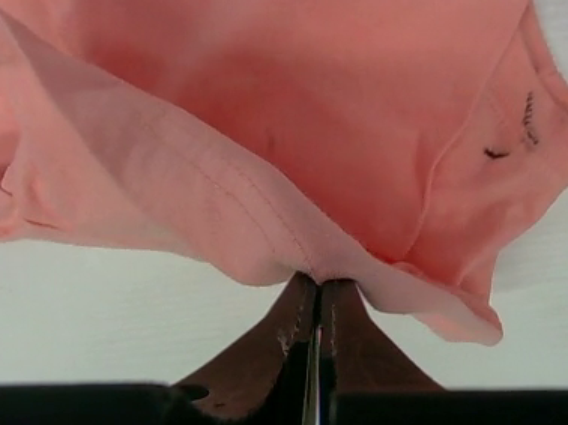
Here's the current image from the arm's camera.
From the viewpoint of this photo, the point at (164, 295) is 32.4 cm away.
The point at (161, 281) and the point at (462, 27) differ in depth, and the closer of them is the point at (462, 27).
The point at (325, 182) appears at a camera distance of 26.8 cm.
